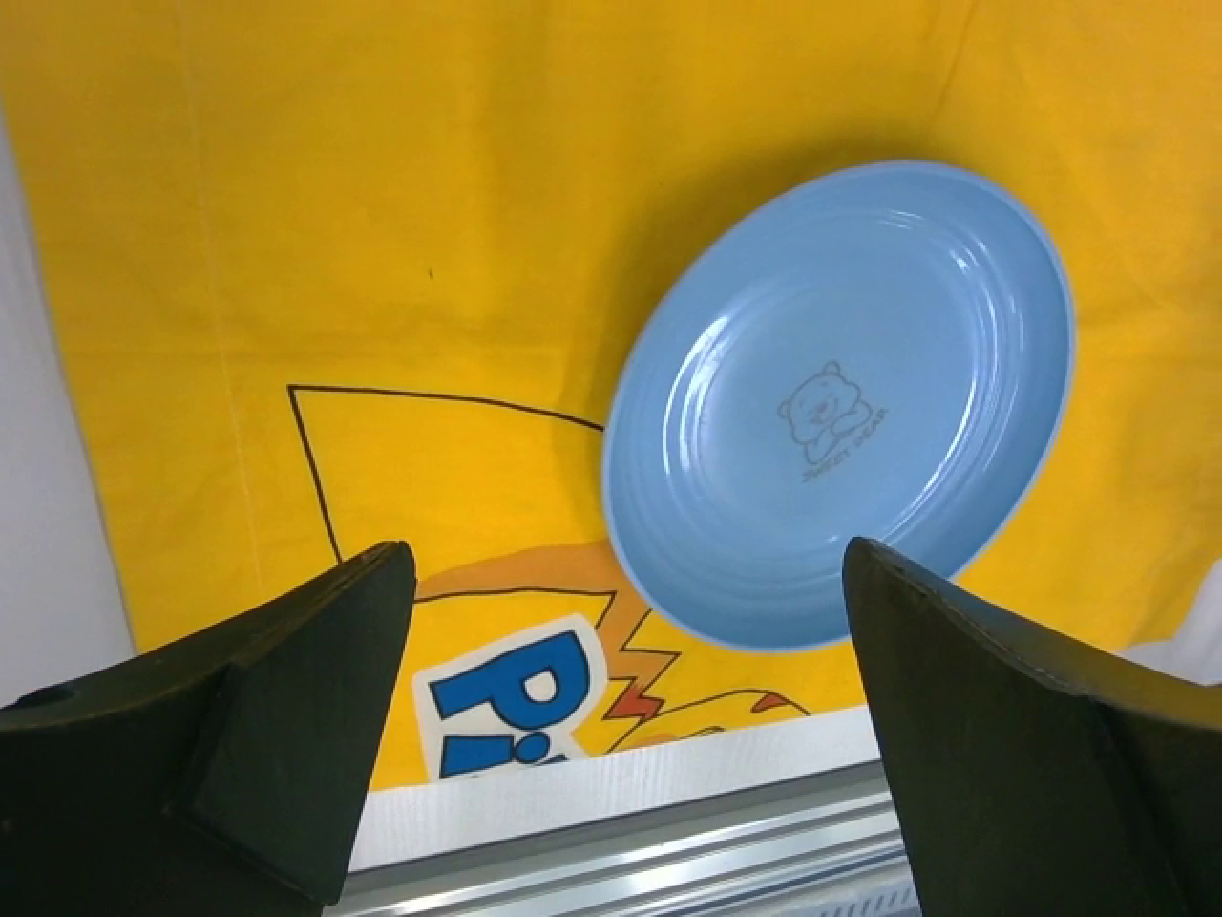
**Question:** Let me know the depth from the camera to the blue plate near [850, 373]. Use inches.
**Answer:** The blue plate near [850, 373] sits about 11.6 inches away.

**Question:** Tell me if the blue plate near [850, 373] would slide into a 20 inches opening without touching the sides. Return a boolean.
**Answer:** True

